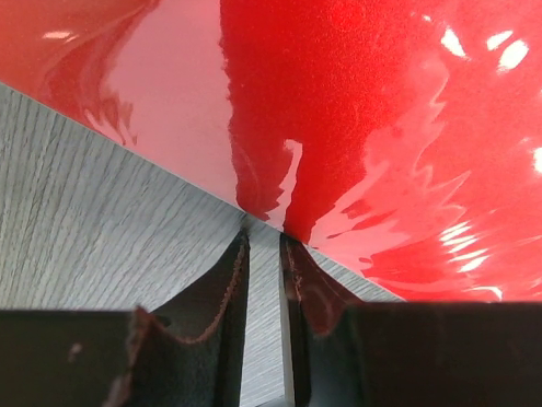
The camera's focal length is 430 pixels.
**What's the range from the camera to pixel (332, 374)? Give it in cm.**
Approximately 4.5 cm.

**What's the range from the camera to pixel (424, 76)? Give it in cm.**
Approximately 9.3 cm.

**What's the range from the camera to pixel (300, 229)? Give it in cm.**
Approximately 14.4 cm.

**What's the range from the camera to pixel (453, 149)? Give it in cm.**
Approximately 11.1 cm.

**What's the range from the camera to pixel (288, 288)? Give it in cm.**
Approximately 10.2 cm.

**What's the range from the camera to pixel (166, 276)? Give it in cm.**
Approximately 17.5 cm.

